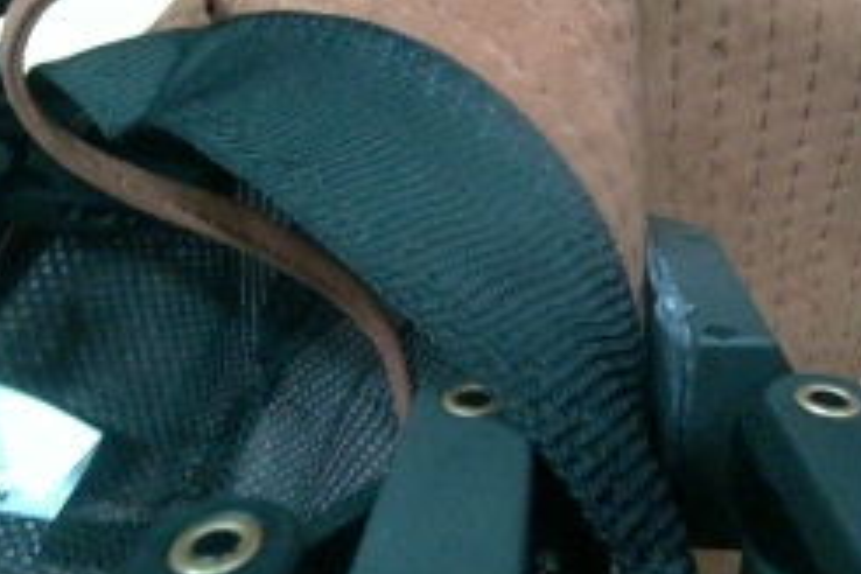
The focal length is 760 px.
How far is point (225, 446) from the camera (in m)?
0.139
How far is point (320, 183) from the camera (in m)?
0.085
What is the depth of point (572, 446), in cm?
7.1
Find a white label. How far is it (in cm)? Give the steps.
Pixel: (15, 449)
Opposite edges: (5, 511), (24, 397)
Span in the image = √((24 − 5)² + (511 − 397)²) = 116 px
Physical span ≈ 2.1 cm
Depth = focal length × physical span ÷ span in the image = 760 × 2.1 ÷ 116 = 13.8 cm
